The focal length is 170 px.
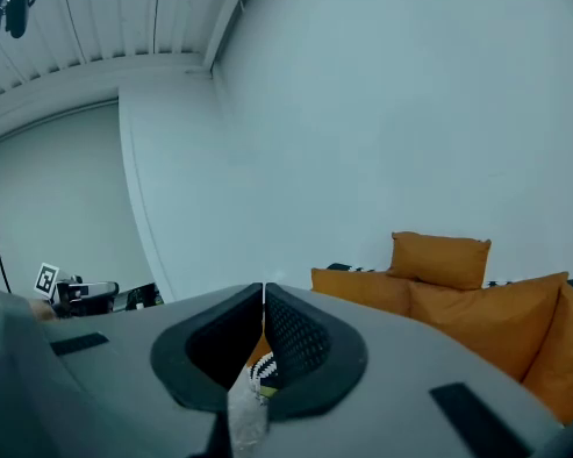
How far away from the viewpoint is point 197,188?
1.318 m

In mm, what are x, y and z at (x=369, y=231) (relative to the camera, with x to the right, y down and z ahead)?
(389, 20, 806)

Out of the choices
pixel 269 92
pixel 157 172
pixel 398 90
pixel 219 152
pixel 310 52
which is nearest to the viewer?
pixel 398 90

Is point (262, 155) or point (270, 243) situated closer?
point (262, 155)

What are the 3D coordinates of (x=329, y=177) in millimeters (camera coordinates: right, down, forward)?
(224, -261, 870)

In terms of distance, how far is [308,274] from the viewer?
1228mm

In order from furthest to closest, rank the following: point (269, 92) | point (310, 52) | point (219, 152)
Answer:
point (219, 152)
point (269, 92)
point (310, 52)

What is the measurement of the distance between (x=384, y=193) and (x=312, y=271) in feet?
1.688

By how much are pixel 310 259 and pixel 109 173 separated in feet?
5.725

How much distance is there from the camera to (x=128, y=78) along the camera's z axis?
0.859m

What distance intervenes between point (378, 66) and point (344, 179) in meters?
0.509

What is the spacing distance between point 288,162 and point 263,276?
3.596ft

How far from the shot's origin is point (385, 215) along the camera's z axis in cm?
71.9

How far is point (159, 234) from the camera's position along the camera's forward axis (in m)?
1.168

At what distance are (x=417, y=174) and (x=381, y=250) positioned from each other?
0.369 metres

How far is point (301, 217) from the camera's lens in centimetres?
111.2

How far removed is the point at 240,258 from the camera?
153.7cm

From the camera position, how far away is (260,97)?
3.309 feet

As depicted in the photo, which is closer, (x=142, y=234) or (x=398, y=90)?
(x=398, y=90)

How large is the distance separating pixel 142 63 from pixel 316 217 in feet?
6.723

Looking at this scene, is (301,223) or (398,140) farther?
(301,223)

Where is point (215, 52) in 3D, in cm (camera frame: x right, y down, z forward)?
(-62.6, -161.6, 106.0)

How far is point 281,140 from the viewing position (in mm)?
1019
